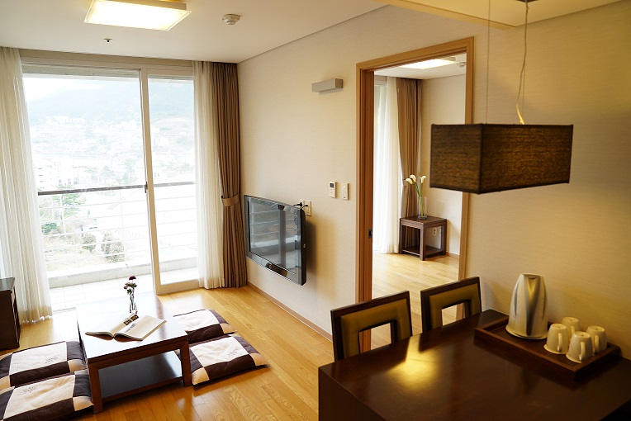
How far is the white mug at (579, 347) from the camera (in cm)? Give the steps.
Opposite edges: (580, 331), (580, 363)
Actual size ≈ 11.7 cm
Size in the image = 363 − 331 = 32 px
Focal length ≈ 420 px
Depth = focal length × actual size / size in the image = 420 × 11.7 / 32 = 153.6 cm
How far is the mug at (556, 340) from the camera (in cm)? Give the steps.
Opposite edges: (556, 323), (557, 354)
Actual size ≈ 11.9 cm
Size in the image = √((557 − 556)² + (354 − 323)²) = 31 px
Depth = focal length × actual size / size in the image = 420 × 11.9 / 31 = 161.2 cm
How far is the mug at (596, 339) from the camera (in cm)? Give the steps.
Opposite edges: (592, 325), (602, 351)
Actual size ≈ 10.5 cm
Size in the image = √((602 − 592)² + (351 − 325)²) = 28 px
Depth = focal length × actual size / size in the image = 420 × 10.5 / 28 = 157.5 cm
